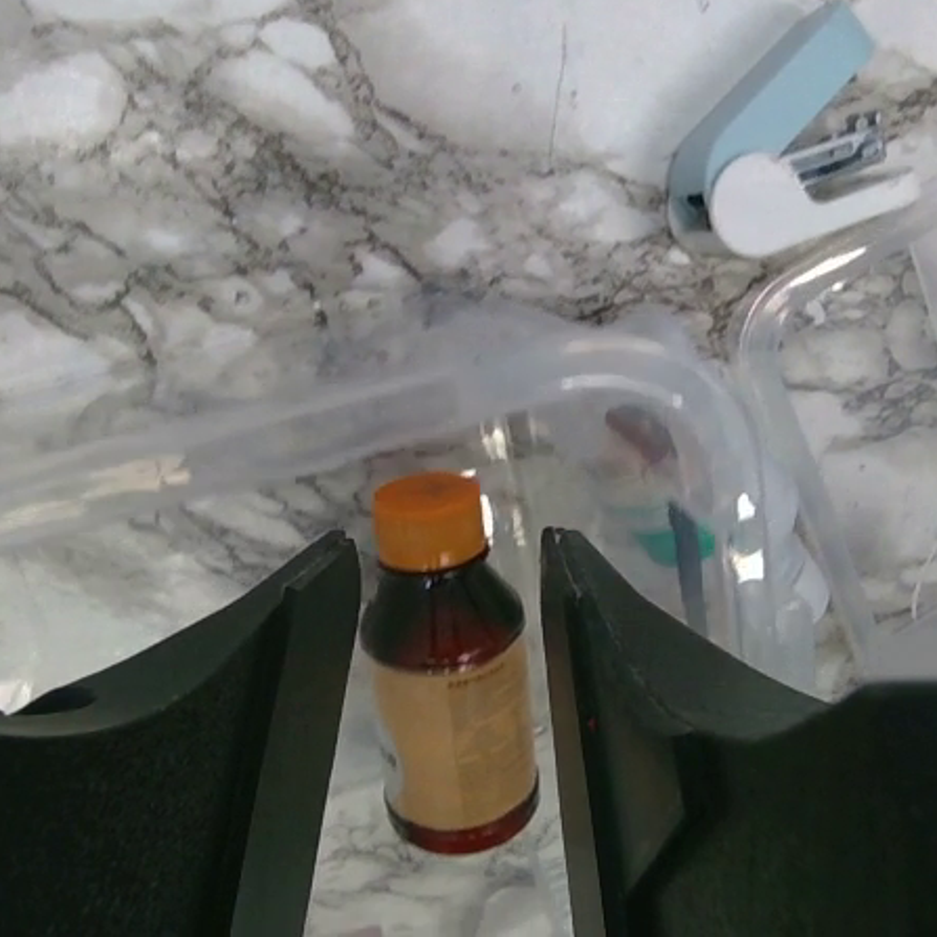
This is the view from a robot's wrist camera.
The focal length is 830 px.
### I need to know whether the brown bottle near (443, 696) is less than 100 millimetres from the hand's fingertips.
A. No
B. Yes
B

